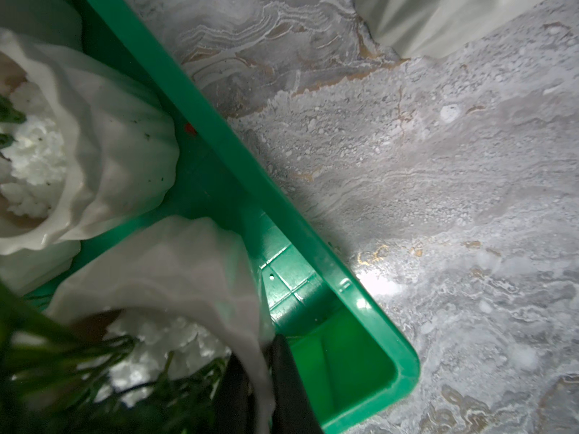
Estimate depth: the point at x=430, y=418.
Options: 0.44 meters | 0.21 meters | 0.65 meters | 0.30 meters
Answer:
0.21 meters
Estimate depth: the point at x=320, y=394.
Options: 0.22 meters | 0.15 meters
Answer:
0.15 meters
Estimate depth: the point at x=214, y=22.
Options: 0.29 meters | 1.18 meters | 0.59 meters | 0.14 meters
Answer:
0.14 meters
